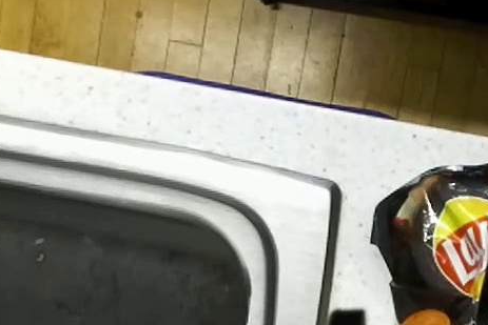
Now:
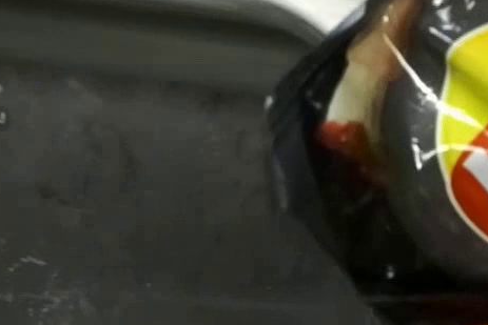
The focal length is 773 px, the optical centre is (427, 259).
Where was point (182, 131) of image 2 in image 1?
[150, 273]
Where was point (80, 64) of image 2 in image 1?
[93, 230]
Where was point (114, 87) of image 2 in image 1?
[112, 244]
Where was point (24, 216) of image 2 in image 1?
[44, 319]
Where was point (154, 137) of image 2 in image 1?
[132, 275]
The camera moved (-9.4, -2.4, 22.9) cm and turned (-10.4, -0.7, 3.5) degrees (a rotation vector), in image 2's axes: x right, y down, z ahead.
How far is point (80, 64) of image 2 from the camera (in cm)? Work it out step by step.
In image 1: (93, 230)
Lens distortion: small
Without the rotation = (93, 230) rotated by (10.4, 0.7, -3.5) degrees = (92, 108)
Shift in y = 108 - 64 = 44 px
Pixels from centre = 108 - 259 = -151 px
Depth = (focal length × move down - pixels from centre × move ahead) / shift = (773 × (-2.4) - (-151) × 22.9) / 44 = (-1855.2 - (-3457.9)) / 44 = 1602.7 / 44 = 36.4 cm
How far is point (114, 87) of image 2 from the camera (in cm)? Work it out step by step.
In image 1: (112, 244)
Lens distortion: small
Without the rotation = (112, 244) rotated by (10.4, 0.7, -3.5) degrees = (113, 122)
Shift in y = 122 - 87 = 35 px
Pixels from centre = 122 - 259 = -137 px
Depth = (focal length × move down - pixels from centre × move ahead) / shift = (773 × (-2.4) - (-137) × 22.9) / 35 = (-1855.2 - (-3137.3)) / 35 = 1282.1 / 35 = 36.6 cm
